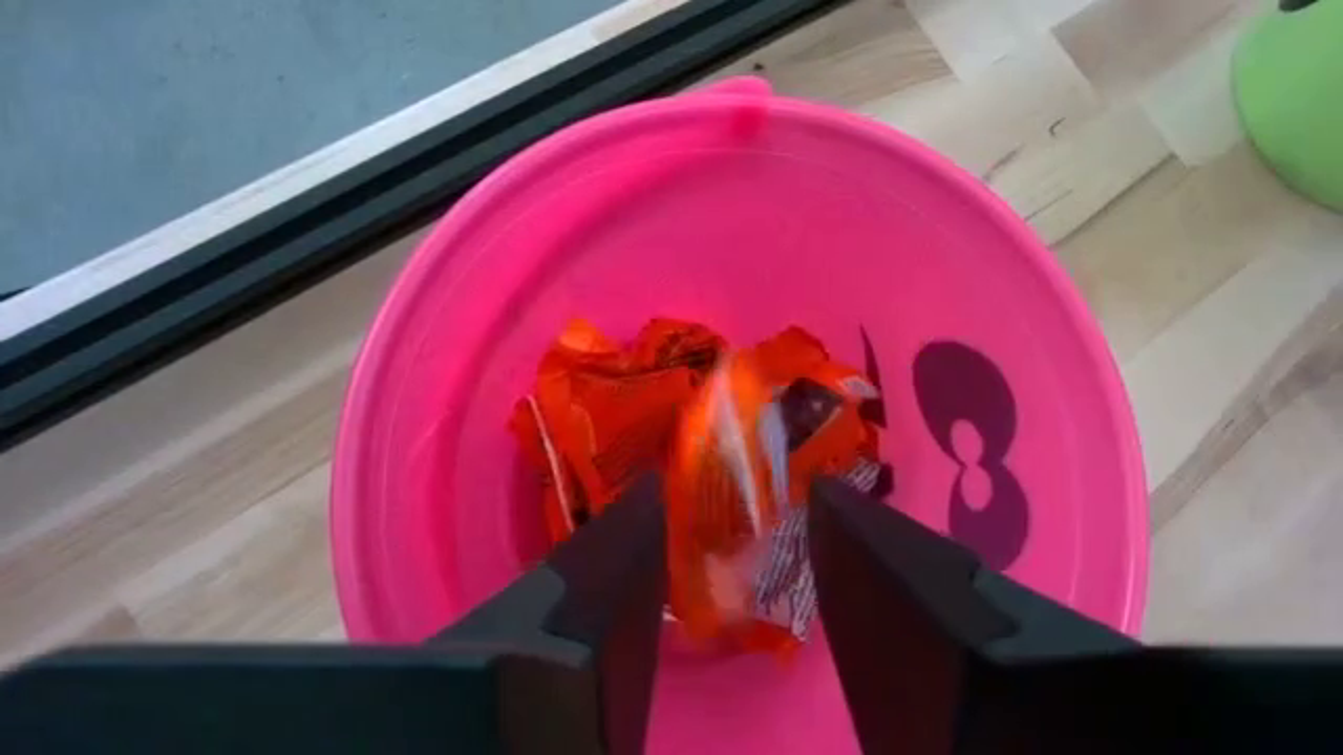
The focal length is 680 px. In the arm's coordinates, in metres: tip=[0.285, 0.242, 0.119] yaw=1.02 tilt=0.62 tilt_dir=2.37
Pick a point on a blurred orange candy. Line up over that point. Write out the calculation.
Blurred orange candy: at (725, 525)
Where the gripper would land: (697, 516)
Offset right in the picture ≈ 0.006 m
Offset up in the picture ≈ -0.001 m
Picture right, in the arm's axes = (cos(yaw), sin(yaw)) = (cos(1.02), sin(1.02)) = (0.523, 0.852)
Picture up, in the arm's axes = (-sin(yaw), cos(yaw)) = (-0.852, 0.523)
Move = offset right × picture right + offset up × picture up = 0.006 × (0.523, 0.852) + (-0.001) × (-0.852, 0.523) = (0.004, 0.005) m
New position = tip + move = (0.285, 0.242) + (0.004, 0.005) = (0.289, 0.247) m
Length of the move = √(0.004² + 0.005²) = 0.006 m
Lined up before moving (within 0.02 m)? 0.006 < 0.02, so yes
